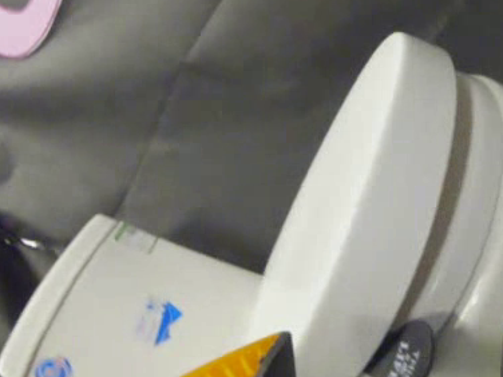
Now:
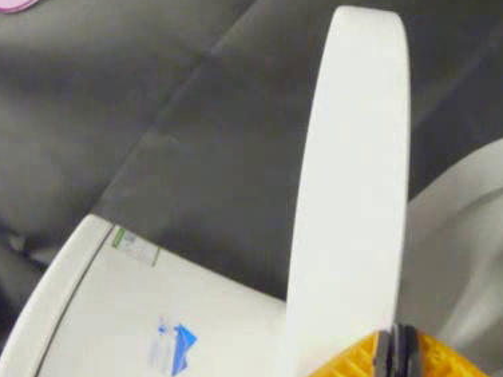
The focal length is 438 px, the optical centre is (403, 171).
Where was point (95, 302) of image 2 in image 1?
[92, 283]
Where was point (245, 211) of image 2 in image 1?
[246, 198]
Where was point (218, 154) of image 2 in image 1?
[217, 150]
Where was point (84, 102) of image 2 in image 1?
[96, 122]
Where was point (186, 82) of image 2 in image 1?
[175, 90]
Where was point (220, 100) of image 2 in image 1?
[207, 102]
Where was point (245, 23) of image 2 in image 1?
[213, 30]
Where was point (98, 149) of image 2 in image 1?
[115, 160]
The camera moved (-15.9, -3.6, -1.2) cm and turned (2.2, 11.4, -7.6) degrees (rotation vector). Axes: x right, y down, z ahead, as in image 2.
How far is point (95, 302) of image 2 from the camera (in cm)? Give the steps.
In image 1: (92, 283)
Lens distortion: too large to triangulate
Depth ≈ 33.4 cm
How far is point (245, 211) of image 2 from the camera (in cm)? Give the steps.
In image 1: (246, 198)
Lens distortion: too large to triangulate
Depth ≈ 69.0 cm
